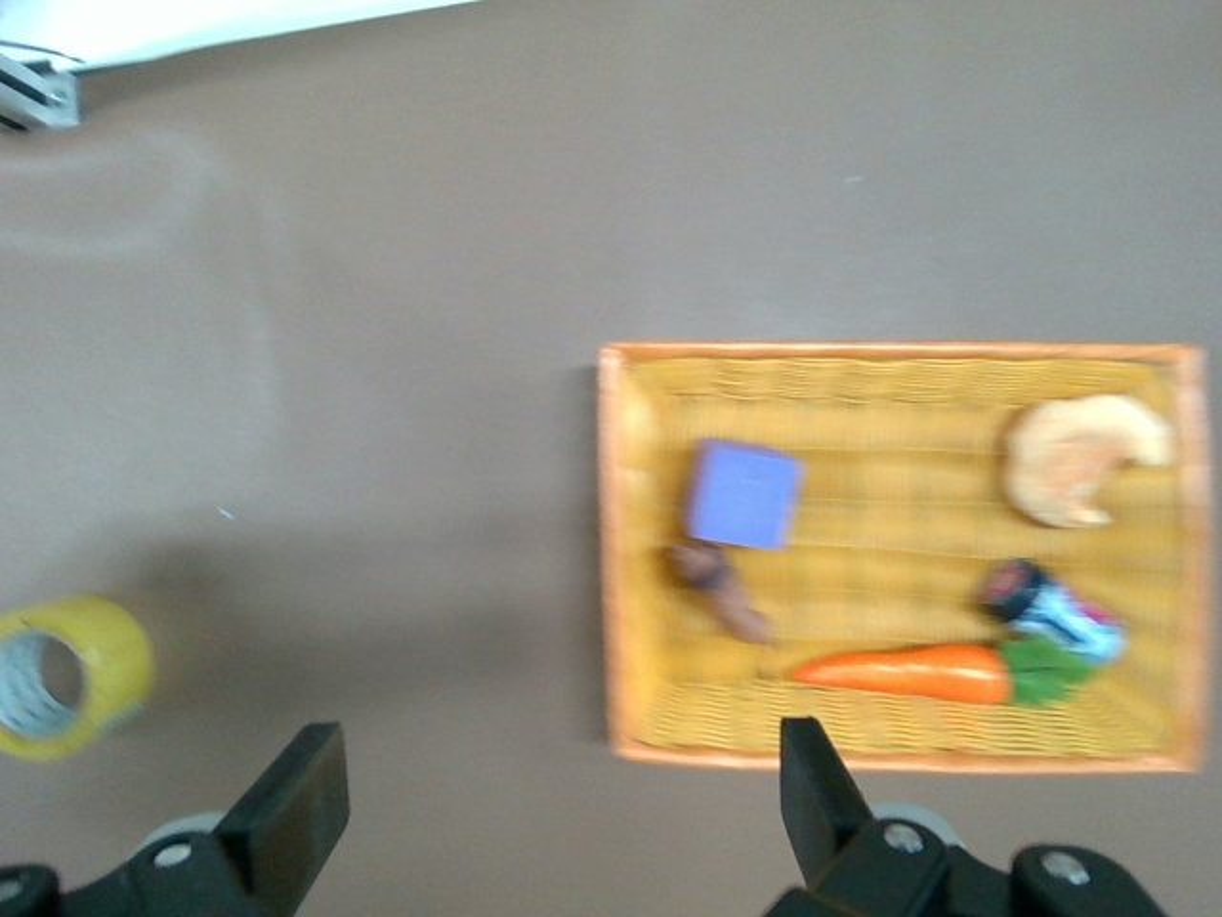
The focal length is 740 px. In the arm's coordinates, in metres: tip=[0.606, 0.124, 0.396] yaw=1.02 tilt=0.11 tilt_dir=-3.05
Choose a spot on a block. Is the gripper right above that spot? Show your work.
Block: pixel (745, 491)
Spot straight below the gripper: (627, 534)
Offset right in the picture ≈ 0.079 m
Offset up in the picture ≈ 0.028 m
Picture right, in the arm's axes = (cos(yaw), sin(yaw)) = (cos(1.02), sin(1.02)) = (0.523, 0.852)
Picture up, in the arm's axes = (-sin(yaw), cos(yaw)) = (-0.852, 0.523)
Move = offset right · picture right + offset up · picture up = 0.079 · (0.523, 0.852) + 0.028 · (-0.852, 0.523) = (0.017, 0.082) m
Goal = tip + move = (0.606, 0.124) + (0.017, 0.082) = (0.623, 0.206) m
Length of the move = √(0.017² + 0.082²) = 0.084 m
Lined up (within 0.02 m)? 0.084 ≥ 0.02, so no
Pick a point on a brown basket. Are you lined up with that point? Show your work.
Brown basket: pixel (905, 520)
Spot straight below the gripper: (627, 534)
Offset right in the picture ≈ 0.205 m
Offset up in the picture ≈ 0.002 m
Picture right, in the arm's axes = (cos(yaw), sin(yaw)) = (cos(1.02), sin(1.02)) = (0.523, 0.852)
Picture up, in the arm's axes = (-sin(yaw), cos(yaw)) = (-0.852, 0.523)
Move = offset right · picture right + offset up · picture up = 0.205 · (0.523, 0.852) + 0.002 · (-0.852, 0.523) = (0.106, 0.176) m
Goal = tip + move = (0.606, 0.124) + (0.106, 0.176) = (0.712, 0.300) m
Length of the move = √(0.106² + 0.176²) = 0.205 m
Lined up (within 0.02 m)? 0.205 ≥ 0.02, so no
